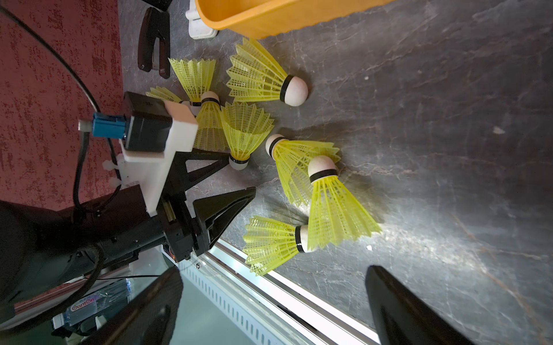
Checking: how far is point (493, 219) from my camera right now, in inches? 5.3
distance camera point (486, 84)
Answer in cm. 13.1
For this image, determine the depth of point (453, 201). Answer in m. 0.147
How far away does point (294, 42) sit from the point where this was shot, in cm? 21.4
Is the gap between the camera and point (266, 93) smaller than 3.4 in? No
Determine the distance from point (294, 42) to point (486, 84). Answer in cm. 16.5
